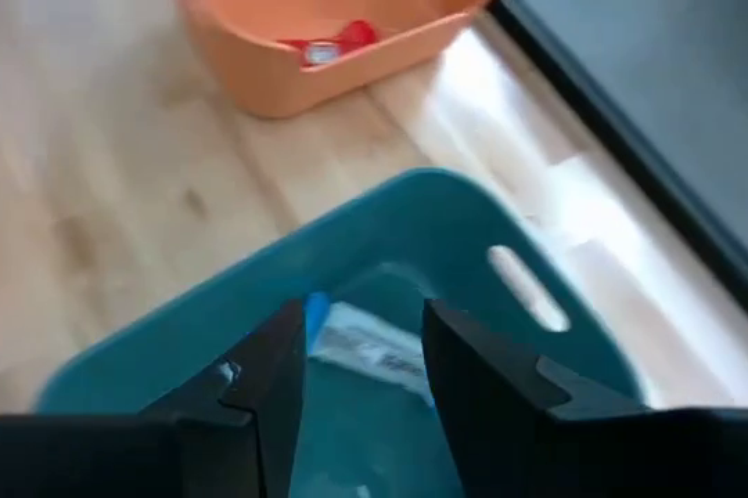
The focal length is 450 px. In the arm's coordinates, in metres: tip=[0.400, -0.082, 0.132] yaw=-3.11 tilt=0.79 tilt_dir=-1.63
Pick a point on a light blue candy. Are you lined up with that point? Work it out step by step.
Light blue candy: pixel (369, 352)
Spot straight below the gripper: (329, 388)
Gap right in the picture ≈ 0.019 m
Gap up in the picture ≈ 0.016 m
Picture right, in the arm's axes = (cos(yaw), sin(yaw)) = (cos(-3.11), sin(-3.11)) = (-1.000, -0.032)
Picture up, in the arm's axes = (-sin(yaw), cos(yaw)) = (0.032, -1.000)
Move = gap right × picture right + gap up × picture up = 0.019 × (-1.000, -0.032) + 0.016 × (0.032, -1.000) = (-0.018, -0.017) m
New position = tip + move = (0.400, -0.082) + (-0.018, -0.017) = (0.382, -0.099) m
Length of the move = √((-0.018)² + (-0.017)²) = 0.025 m
Lined up (within 0.02 m)? 0.025 ≥ 0.02, so no
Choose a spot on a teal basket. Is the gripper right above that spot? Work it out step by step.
Teal basket: pixel (448, 237)
Spot straight below the gripper: (329, 388)
Gap right in the picture ≈ 0.055 m
Gap up in the picture ≈ 0.068 m
Picture right, in the arm's axes = (cos(yaw), sin(yaw)) = (cos(-3.11), sin(-3.11)) = (-1.000, -0.032)
Picture up, in the arm's axes = (-sin(yaw), cos(yaw)) = (0.032, -1.000)
Move = gap right × picture right + gap up × picture up = 0.055 × (-1.000, -0.032) + 0.068 × (0.032, -1.000) = (-0.053, -0.070) m
New position = tip + move = (0.400, -0.082) + (-0.053, -0.070) = (0.347, -0.152) m
Length of the move = √((-0.053)² + (-0.070)²) = 0.088 m
Lined up (within 0.02 m)? 0.088 ≥ 0.02, so no
